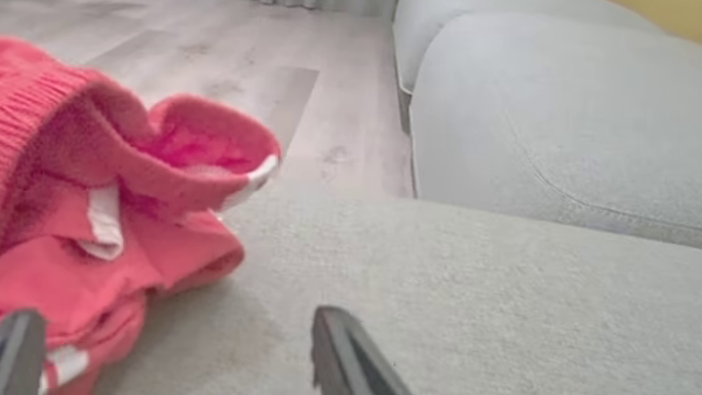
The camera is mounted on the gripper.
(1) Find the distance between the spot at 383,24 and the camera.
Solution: 139.9 in
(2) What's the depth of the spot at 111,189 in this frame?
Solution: 9.8 in
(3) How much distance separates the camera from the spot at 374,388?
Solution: 3.6 in
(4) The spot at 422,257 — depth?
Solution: 14.7 in
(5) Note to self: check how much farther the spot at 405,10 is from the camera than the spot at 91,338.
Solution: 89.3 in
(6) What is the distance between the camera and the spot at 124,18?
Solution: 110.3 in
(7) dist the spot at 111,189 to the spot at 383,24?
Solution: 134.5 in
